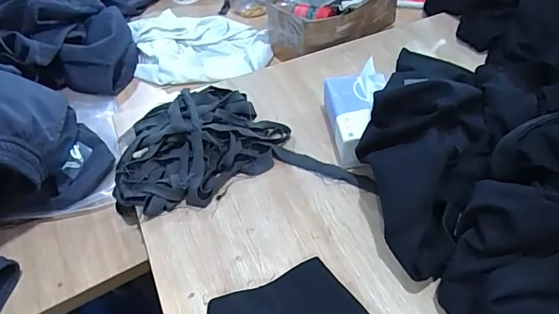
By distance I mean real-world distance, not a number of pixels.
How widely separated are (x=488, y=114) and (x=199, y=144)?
0.343 meters

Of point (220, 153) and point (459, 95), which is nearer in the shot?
point (459, 95)

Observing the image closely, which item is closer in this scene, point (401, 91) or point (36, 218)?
point (401, 91)

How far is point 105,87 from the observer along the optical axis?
0.736 meters

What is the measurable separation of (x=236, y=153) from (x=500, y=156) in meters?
0.297

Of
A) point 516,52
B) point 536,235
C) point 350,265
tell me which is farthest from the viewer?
point 516,52

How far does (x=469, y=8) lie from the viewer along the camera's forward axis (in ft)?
2.335

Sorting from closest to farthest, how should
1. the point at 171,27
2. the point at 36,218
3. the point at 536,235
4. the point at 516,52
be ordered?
the point at 536,235
the point at 36,218
the point at 516,52
the point at 171,27

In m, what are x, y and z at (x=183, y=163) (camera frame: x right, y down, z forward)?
(-0.119, 0.008, 0.530)

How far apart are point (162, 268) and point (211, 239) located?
60 mm

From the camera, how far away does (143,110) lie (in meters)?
0.618

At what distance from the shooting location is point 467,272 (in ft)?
1.300

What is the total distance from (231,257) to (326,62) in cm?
38.3

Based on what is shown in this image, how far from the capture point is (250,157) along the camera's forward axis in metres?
0.545

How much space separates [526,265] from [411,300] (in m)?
0.109

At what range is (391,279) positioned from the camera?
43.7cm

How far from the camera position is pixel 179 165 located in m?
0.531

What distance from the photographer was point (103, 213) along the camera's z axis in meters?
0.564

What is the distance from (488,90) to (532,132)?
0.126 m

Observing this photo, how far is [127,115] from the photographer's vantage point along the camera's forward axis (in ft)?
2.022

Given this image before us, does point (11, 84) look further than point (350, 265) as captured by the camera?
Yes

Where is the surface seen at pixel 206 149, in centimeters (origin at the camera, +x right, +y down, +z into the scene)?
(-9.2, -1.0, 53.6)

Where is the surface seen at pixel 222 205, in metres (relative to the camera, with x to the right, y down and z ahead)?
(-0.068, 0.058, 0.510)
